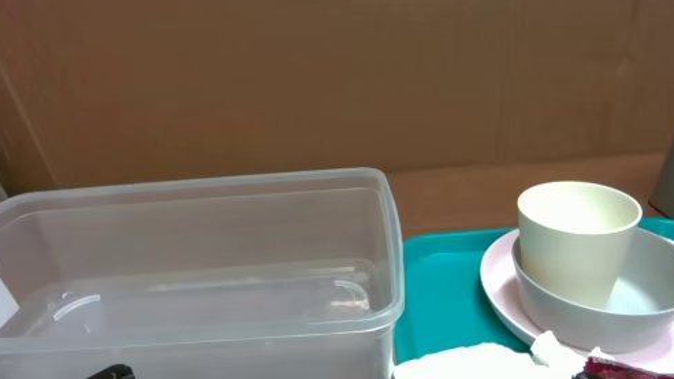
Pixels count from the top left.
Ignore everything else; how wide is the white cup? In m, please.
0.068 m
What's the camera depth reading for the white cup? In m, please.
0.315 m
